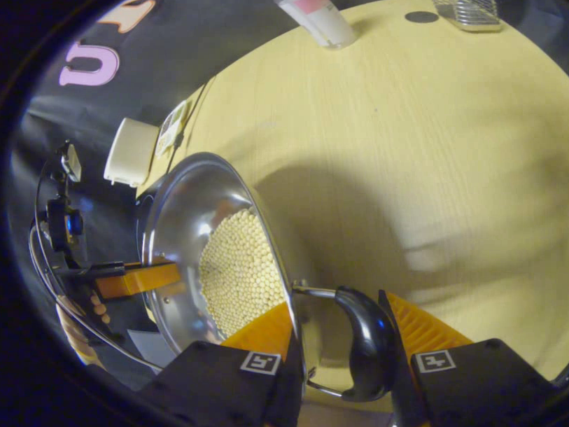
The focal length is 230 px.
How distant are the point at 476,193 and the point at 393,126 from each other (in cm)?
11.3

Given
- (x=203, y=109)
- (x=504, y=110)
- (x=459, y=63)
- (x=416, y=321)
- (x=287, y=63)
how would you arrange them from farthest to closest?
(x=203, y=109)
(x=287, y=63)
(x=459, y=63)
(x=504, y=110)
(x=416, y=321)

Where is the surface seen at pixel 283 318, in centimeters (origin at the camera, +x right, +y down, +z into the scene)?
(-0.4, 6.5, 11.3)

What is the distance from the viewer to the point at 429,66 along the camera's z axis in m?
0.171

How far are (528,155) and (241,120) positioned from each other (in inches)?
16.09

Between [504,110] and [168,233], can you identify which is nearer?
[504,110]

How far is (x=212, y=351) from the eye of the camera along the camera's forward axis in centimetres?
7.3

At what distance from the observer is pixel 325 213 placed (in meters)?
0.231

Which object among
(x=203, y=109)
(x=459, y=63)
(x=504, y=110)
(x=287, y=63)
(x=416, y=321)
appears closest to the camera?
(x=416, y=321)

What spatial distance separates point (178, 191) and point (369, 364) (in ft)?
0.797

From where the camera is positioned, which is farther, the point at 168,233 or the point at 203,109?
the point at 203,109

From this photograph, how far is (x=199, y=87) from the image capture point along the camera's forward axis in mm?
546

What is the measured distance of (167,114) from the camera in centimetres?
65.5

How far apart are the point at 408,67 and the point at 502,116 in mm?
134

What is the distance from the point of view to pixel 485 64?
0.124 metres

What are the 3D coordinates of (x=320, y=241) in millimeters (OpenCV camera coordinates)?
(36, 34, 231)

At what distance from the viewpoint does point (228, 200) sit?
23.1 cm

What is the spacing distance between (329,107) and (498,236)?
0.810 ft

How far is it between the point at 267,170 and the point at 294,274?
0.676 ft

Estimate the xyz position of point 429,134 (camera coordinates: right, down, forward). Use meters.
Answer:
(0.134, -0.088, 0.170)

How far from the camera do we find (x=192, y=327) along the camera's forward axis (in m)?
0.260

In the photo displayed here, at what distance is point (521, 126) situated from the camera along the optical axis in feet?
0.349
